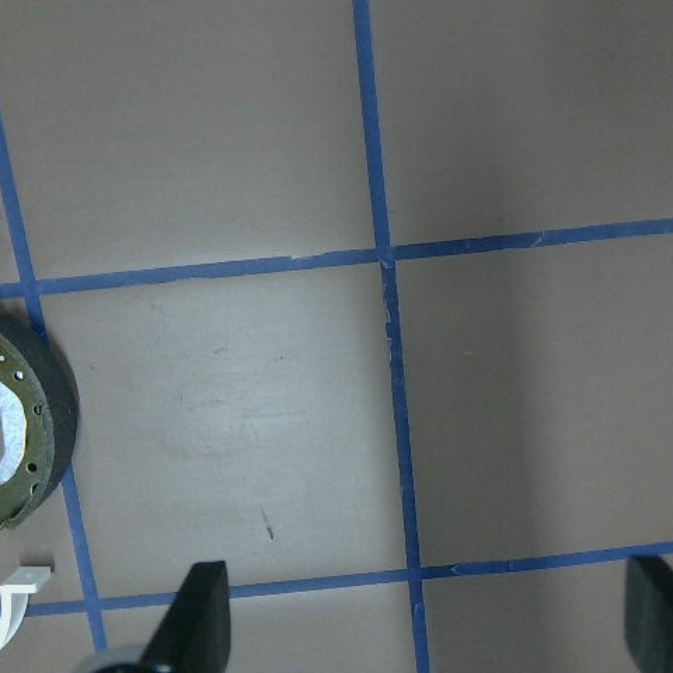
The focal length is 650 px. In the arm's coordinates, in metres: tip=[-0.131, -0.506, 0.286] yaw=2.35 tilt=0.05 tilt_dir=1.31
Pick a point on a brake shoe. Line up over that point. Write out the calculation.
Brake shoe: pixel (25, 422)
Spot straight below the gripper: (381, 354)
Offset right in the image ≈ -0.244 m
Offset up in the image ≈ -0.040 m
Image right, in the arm's axes = (cos(yaw), sin(yaw)) = (cos(2.35), sin(2.35)) = (-0.703, 0.711)
Image up, in the arm's axes = (-sin(yaw), cos(yaw)) = (-0.711, -0.703)
Move = offset right · image right + offset up · image up = -0.244 · (-0.703, 0.711) + (-0.040) · (-0.711, -0.703) = (0.200, -0.145) m
New position = tip + move = (-0.131, -0.506) + (0.200, -0.145) = (0.069, -0.651) m
Distance to move = √(0.200² + (-0.145)²) = 0.247 m
Lined up before moving (within 0.02 m)? 0.247 ≥ 0.02, so no
